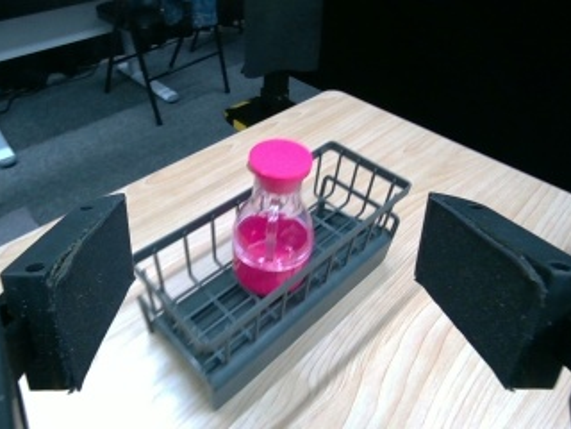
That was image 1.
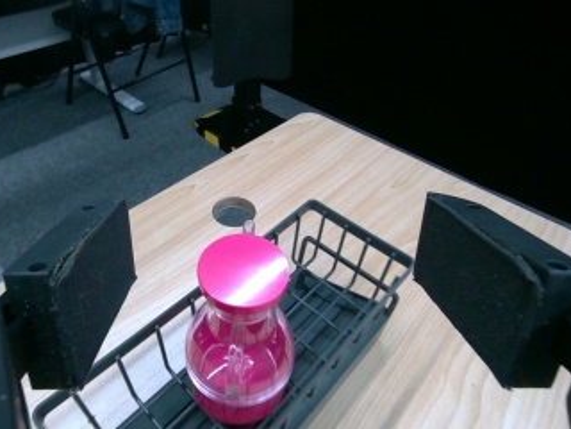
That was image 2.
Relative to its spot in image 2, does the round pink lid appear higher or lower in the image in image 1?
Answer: higher
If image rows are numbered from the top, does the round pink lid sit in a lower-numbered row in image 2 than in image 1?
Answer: no
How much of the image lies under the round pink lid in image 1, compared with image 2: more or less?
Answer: more
